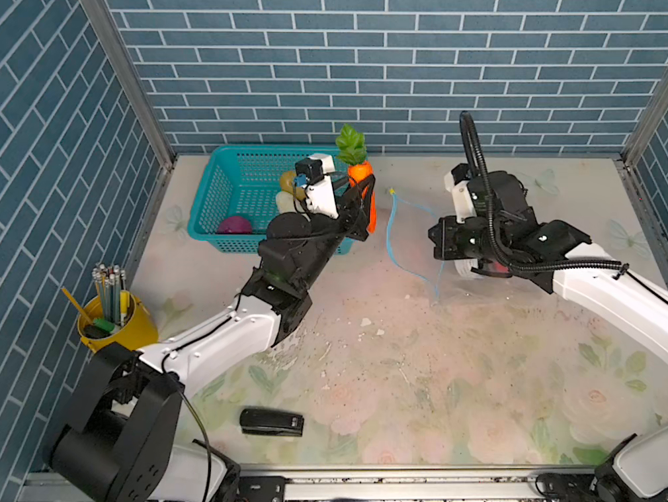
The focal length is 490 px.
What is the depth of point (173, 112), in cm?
116.5
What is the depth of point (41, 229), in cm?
80.3
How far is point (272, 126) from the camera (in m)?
1.200
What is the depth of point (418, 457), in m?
0.800
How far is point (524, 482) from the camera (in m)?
0.788
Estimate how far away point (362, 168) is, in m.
0.755
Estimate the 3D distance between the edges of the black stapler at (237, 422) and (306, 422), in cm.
11.1
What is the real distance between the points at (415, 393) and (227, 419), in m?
0.326
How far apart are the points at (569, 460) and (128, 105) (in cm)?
113.3
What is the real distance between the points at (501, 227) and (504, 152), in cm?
69.5
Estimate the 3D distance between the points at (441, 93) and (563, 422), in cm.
71.0
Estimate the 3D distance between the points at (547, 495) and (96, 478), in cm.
64.3
